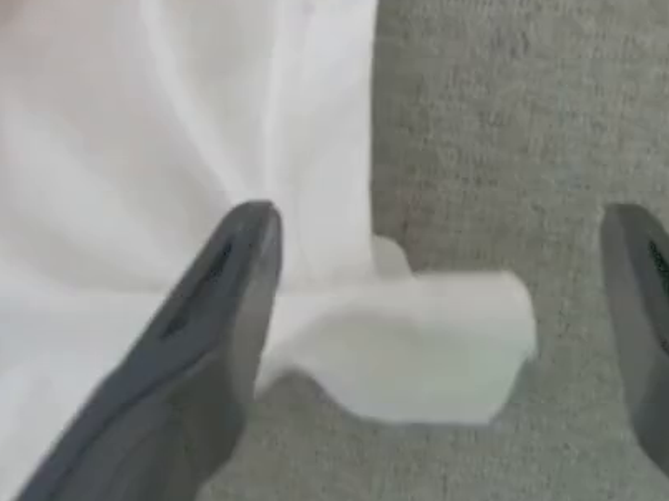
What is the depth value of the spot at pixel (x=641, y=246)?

94 mm

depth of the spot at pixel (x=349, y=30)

132 mm

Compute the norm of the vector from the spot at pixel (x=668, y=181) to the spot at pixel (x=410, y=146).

45 mm

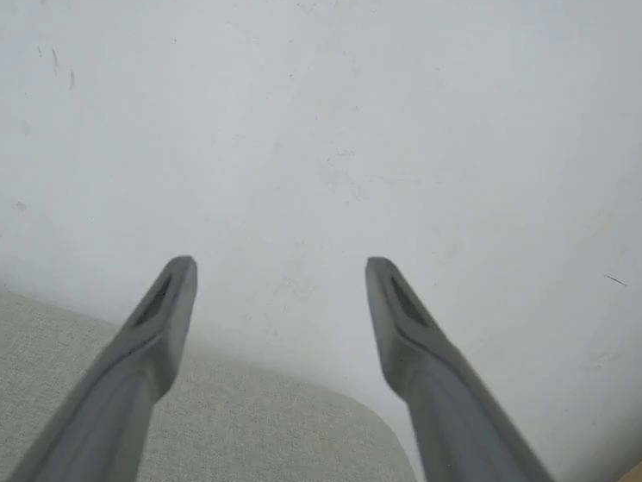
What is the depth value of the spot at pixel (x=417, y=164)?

443 mm

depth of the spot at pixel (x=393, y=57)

385 mm

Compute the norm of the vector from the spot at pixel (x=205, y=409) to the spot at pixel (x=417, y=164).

309 mm

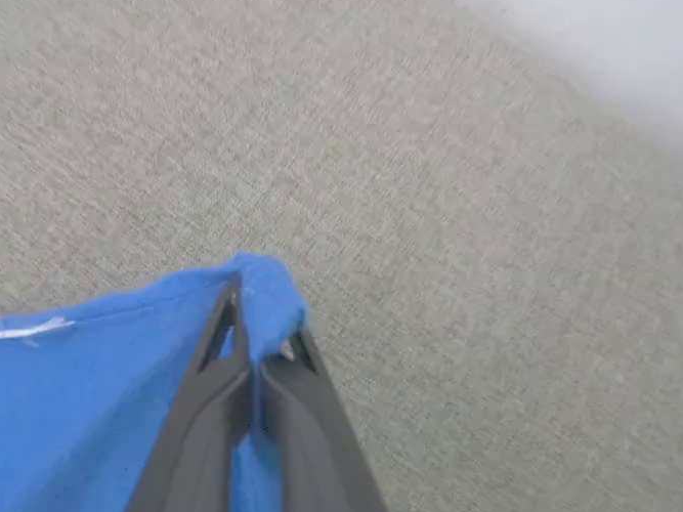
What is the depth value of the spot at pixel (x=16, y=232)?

151 mm

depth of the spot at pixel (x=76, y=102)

164 mm

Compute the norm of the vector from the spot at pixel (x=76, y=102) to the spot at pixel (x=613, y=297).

216 mm

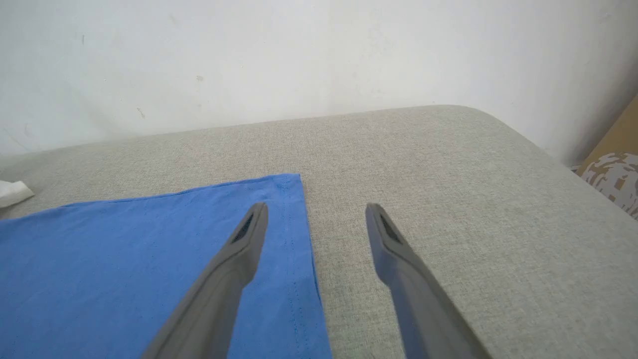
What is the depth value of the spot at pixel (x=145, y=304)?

158 mm

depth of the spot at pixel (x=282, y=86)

451 mm

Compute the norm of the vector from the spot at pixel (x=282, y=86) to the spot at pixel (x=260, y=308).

391 mm

